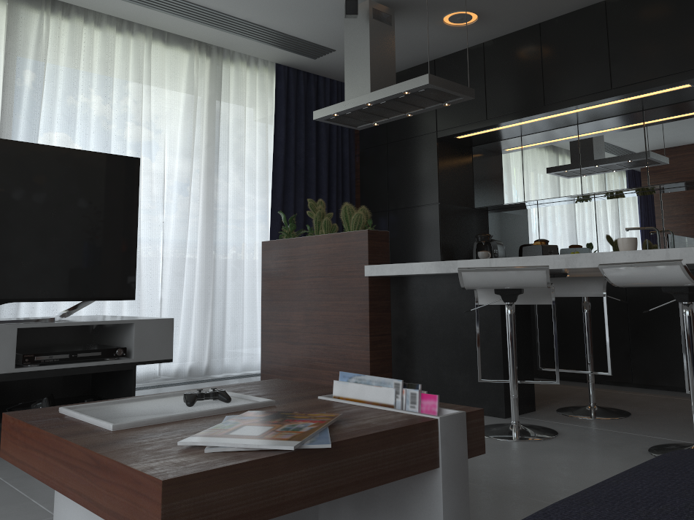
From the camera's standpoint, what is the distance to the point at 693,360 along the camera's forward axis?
7.99 feet

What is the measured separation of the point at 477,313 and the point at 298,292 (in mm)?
1340

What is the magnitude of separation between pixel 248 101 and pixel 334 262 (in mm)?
2105

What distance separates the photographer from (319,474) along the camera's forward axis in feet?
3.90

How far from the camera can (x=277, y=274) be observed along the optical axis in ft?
14.0

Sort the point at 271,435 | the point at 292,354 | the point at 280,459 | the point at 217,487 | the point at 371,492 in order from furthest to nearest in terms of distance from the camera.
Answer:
the point at 292,354 > the point at 371,492 > the point at 271,435 > the point at 280,459 > the point at 217,487

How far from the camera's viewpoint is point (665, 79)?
3904mm

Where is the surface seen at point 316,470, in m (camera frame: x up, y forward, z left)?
(-0.37, 1.18, 0.05)

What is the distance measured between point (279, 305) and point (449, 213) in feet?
5.94

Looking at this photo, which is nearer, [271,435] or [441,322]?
[271,435]

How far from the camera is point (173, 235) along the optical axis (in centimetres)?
480

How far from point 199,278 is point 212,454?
390 centimetres

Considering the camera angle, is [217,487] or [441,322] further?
[441,322]

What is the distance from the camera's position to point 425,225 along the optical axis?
5328 mm

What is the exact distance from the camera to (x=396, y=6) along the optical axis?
428cm

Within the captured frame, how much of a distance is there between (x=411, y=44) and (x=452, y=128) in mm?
742

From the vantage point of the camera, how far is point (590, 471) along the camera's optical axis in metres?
2.25

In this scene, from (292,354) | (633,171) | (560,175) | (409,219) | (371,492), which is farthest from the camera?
(409,219)

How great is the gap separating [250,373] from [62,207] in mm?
2490

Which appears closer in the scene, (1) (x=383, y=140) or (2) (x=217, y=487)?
(2) (x=217, y=487)

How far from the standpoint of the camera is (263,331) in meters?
4.35

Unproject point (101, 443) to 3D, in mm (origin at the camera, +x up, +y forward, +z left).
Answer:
(-337, 1238, 455)

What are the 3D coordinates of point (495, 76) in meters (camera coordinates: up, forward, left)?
(1.41, 4.83, -1.14)
